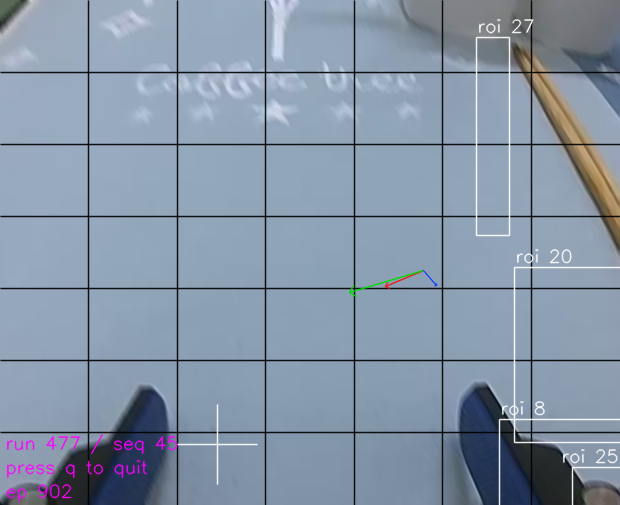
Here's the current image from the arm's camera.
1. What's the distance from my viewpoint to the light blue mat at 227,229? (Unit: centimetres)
Approx. 17.1 cm
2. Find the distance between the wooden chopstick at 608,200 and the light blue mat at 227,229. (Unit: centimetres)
Approx. 14.5 cm
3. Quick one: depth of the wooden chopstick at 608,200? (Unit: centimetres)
Approx. 18.4 cm
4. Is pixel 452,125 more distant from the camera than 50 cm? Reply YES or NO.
NO
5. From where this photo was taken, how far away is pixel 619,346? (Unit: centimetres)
Approx. 14.6 cm
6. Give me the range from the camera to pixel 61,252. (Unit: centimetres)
Approx. 16.1 cm
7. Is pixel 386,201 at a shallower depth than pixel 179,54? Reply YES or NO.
YES
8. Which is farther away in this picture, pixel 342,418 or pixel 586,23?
Pixel 586,23
